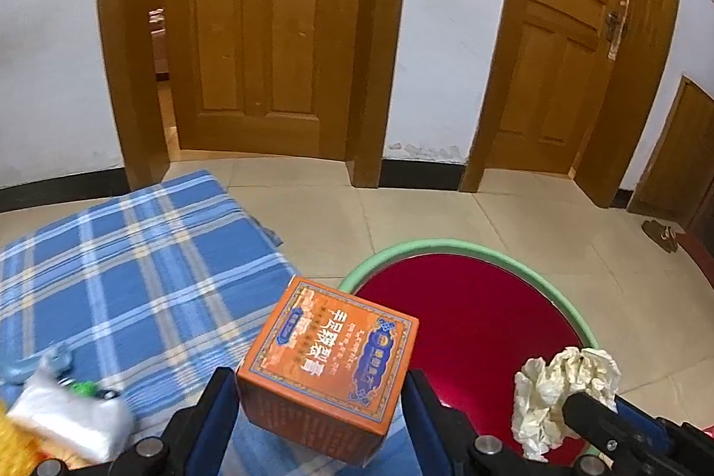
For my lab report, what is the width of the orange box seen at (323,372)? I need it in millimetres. It measures about 46 millimetres.
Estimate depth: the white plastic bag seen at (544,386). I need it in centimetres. 13.8 centimetres or so.
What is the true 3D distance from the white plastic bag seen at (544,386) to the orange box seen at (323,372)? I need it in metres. Straight line: 0.106 metres.
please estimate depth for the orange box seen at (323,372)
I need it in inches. Looks like 4.2 inches.
